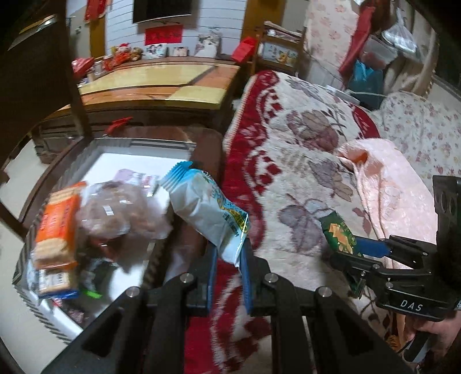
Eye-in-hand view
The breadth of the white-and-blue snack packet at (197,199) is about 2.6 centimetres.
